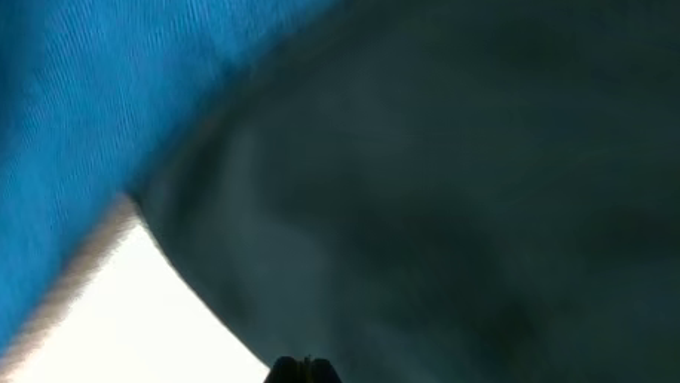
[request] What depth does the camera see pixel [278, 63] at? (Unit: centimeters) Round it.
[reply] Roughly 12 centimeters from the viewpoint.
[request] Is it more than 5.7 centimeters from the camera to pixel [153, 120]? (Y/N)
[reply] Y
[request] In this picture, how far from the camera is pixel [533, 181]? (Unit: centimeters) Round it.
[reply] Around 12 centimeters.
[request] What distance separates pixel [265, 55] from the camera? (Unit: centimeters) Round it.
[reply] About 12 centimeters from the camera.
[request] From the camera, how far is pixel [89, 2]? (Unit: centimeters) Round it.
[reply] That's 12 centimeters.
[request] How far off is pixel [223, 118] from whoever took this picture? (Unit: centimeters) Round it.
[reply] Estimated at 12 centimeters.
